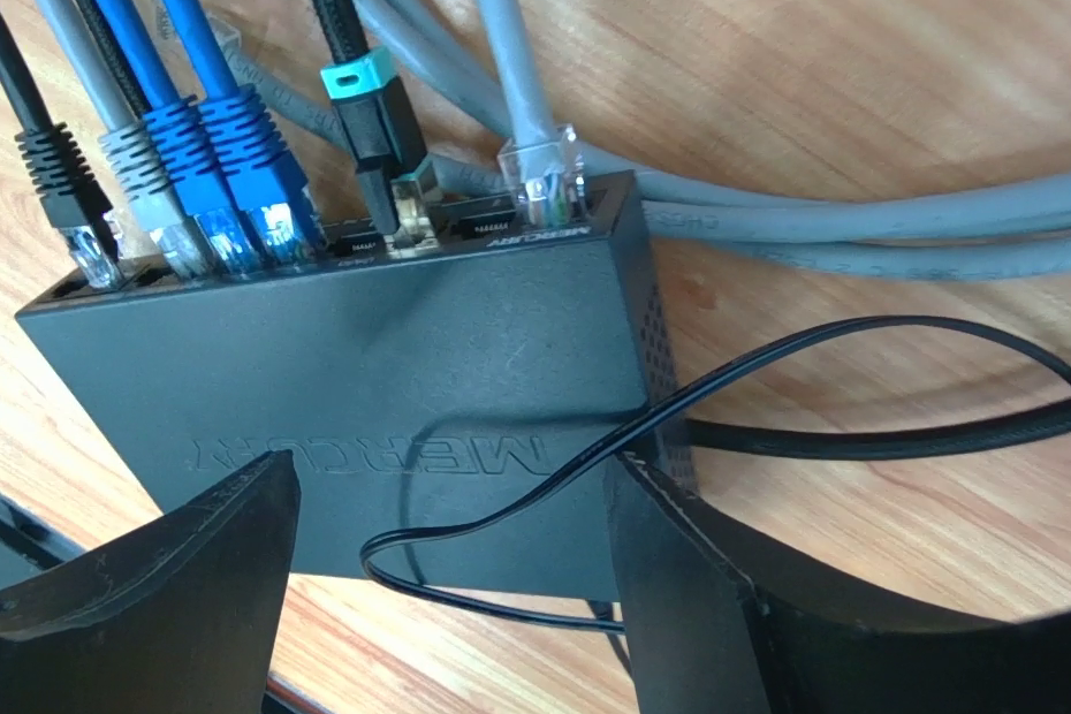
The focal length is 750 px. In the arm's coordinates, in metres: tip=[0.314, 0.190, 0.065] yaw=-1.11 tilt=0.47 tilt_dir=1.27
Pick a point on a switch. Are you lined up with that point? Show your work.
Switch: at (415, 370)
Spot straight below the gripper: (467, 436)
Gap right in the picture ≈ -0.011 m
Gap up in the picture ≈ 0.014 m
Picture right, in the arm's axes = (cos(yaw), sin(yaw)) = (cos(-1.11), sin(-1.11)) = (0.445, -0.896)
Picture up, in the arm's axes = (-sin(yaw), cos(yaw)) = (0.896, 0.445)
Move = gap right × picture right + gap up × picture up = -0.011 × (0.445, -0.896) + 0.014 × (0.896, 0.445) = (0.008, 0.016) m
Target = tip + move = (0.314, 0.190) + (0.008, 0.016) = (0.322, 0.206) m
Distance to move = √(0.008² + 0.016²) = 0.018 m
Lined up (within 0.02 m)? 0.018 < 0.02, so yes
